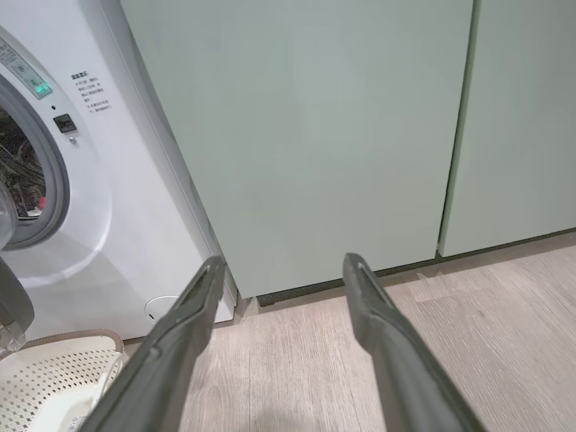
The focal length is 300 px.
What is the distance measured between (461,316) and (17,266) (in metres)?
0.845

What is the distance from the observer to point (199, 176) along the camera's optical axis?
0.432m

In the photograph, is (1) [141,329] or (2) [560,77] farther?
(1) [141,329]

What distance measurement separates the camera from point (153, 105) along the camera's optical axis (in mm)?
385

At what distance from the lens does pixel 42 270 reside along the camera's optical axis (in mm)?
513

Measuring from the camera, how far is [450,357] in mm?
515

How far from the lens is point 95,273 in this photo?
0.508 m

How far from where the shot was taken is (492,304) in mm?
586

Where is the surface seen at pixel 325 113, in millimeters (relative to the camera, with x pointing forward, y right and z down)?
(405, 51, -142)

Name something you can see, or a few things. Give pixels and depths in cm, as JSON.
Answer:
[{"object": "washing machine", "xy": [137, 210], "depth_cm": 44.4}]

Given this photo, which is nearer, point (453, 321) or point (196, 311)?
point (196, 311)

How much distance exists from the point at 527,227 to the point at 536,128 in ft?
0.718

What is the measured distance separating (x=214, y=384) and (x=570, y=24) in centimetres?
79.8

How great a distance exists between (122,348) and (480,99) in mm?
681

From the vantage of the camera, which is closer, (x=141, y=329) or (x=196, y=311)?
(x=196, y=311)

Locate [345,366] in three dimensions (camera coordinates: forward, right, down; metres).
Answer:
(0.533, 0.105, 0.275)

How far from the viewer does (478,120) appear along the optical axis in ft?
1.454

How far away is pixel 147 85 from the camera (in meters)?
0.369
